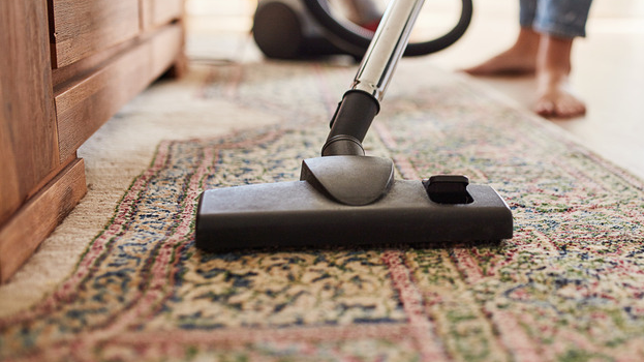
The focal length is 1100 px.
how far away is the vacuum cleaner wheel at (x=278, y=30) from the camera in this shot
A: 44.1 centimetres
B: 130.6 centimetres
C: 224.7 centimetres
D: 75.9 centimetres
C
how far away is pixel (x=49, y=327) from the camera in this shot
A: 102.8 centimetres
B: 174.4 centimetres
A
how far away is pixel (x=290, y=52) from the camera in this shot
A: 225.9 centimetres
B: 130.3 centimetres
C: 75.2 centimetres
A
how far away is pixel (x=209, y=321) from the camera in this shot
A: 33.1 centimetres
B: 184.9 centimetres
C: 58.7 centimetres
D: 104.2 centimetres
D
